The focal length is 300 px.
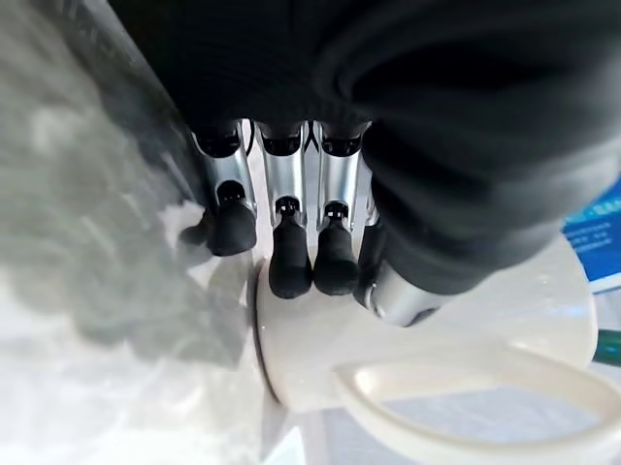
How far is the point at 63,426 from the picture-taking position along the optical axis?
0.200ft

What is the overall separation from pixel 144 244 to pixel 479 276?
0.313ft

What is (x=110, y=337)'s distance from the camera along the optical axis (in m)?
0.075

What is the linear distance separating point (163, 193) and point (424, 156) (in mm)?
84

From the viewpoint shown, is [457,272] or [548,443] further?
[548,443]

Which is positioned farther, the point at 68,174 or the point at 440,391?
the point at 440,391

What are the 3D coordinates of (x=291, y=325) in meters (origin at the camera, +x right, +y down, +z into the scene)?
(-0.015, 0.041, 0.167)

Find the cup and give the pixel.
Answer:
[319, 354]

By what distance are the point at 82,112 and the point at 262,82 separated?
0.044m

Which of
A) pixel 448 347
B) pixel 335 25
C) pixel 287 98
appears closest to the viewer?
pixel 335 25

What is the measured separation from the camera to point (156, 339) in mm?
92

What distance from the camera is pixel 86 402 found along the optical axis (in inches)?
2.63

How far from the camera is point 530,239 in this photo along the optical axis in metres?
0.065

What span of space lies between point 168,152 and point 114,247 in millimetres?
42

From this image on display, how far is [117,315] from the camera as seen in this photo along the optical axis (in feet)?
0.257

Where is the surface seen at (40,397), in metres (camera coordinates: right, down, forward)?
(-0.053, 0.028, 0.057)

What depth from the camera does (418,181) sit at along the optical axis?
0.204ft

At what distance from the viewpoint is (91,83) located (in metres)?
0.076
